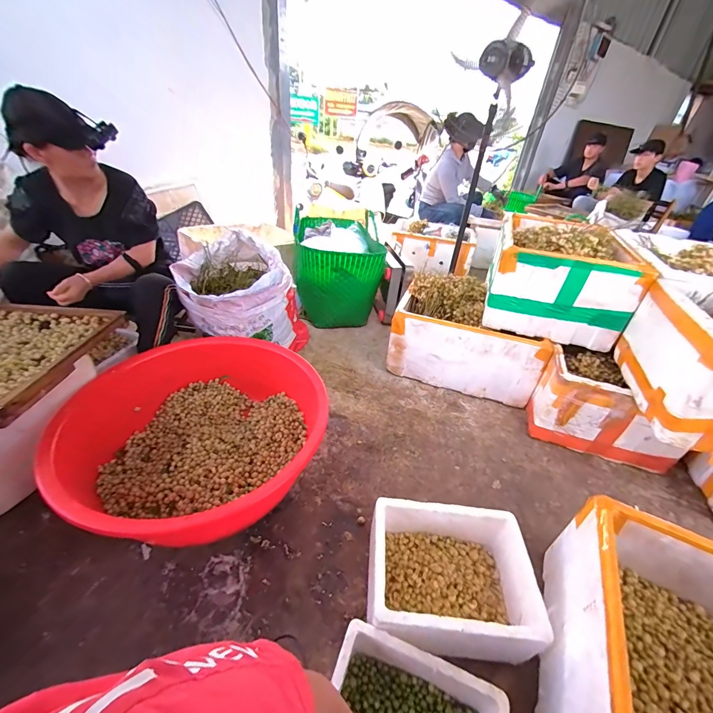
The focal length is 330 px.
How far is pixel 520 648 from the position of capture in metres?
0.642

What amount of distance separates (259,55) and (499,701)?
258.1 cm

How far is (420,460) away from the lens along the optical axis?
109.0cm

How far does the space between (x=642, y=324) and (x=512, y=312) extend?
1.183 feet

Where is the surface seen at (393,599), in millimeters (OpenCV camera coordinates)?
(84, 549, 752)

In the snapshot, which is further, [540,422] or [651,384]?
[540,422]

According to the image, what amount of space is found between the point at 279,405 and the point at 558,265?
100.7cm

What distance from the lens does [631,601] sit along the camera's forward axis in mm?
700

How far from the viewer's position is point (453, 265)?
1.958 metres

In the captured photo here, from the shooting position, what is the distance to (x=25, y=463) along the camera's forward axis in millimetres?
825

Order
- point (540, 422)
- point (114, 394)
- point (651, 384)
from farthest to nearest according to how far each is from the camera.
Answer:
1. point (540, 422)
2. point (114, 394)
3. point (651, 384)

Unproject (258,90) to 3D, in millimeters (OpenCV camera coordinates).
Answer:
(-544, -1480, 1851)

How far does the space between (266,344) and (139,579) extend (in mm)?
757

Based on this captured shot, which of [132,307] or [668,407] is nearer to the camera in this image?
[668,407]

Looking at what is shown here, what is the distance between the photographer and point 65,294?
96.8 cm

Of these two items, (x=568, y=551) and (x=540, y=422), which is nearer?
(x=568, y=551)

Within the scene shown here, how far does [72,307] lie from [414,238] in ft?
5.859

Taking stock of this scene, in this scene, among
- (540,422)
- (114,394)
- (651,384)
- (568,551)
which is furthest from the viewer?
(540,422)

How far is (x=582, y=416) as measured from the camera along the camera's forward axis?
108.4cm

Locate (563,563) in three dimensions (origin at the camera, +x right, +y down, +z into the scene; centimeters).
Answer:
(46.9, 46.9, 75.4)

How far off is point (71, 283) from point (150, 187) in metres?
0.894

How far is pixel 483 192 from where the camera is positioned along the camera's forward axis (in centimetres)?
252.8

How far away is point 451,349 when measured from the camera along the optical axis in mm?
1265
